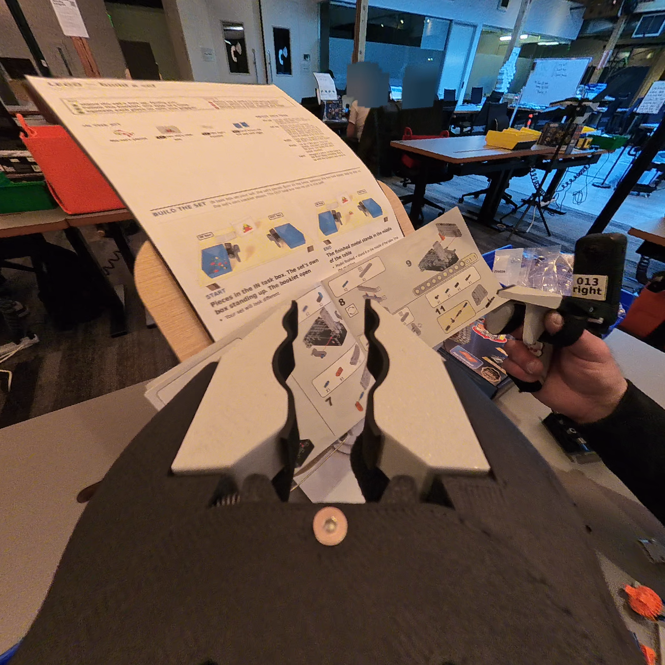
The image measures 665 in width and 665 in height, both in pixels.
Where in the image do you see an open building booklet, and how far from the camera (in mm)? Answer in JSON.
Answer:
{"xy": [414, 284], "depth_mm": 306}

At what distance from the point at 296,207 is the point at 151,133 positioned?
14.6 centimetres

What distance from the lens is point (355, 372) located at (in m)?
0.256

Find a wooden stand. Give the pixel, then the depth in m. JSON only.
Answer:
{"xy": [169, 306], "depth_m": 0.211}

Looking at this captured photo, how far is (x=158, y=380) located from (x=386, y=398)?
0.189 meters

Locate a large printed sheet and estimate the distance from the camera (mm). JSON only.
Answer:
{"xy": [215, 162], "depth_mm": 271}

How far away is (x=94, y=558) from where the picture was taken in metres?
0.049

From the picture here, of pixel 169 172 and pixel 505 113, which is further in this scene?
pixel 505 113

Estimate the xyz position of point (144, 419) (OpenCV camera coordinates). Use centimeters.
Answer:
(-30.1, 14.0, 44.6)

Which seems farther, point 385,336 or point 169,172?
point 169,172

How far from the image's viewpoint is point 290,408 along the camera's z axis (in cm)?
7.6

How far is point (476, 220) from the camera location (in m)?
3.141

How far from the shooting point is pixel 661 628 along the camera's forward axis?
0.944 ft

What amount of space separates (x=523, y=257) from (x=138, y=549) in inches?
29.93

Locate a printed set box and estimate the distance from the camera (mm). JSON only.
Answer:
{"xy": [475, 352], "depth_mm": 500}

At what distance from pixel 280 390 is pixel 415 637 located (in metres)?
0.057

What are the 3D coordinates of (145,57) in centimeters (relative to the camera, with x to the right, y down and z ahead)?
(-197.6, -290.9, 295.0)

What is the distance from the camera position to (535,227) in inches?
120.00

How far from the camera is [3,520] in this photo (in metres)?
0.340

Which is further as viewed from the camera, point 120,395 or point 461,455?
point 120,395

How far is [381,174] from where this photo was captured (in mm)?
2932
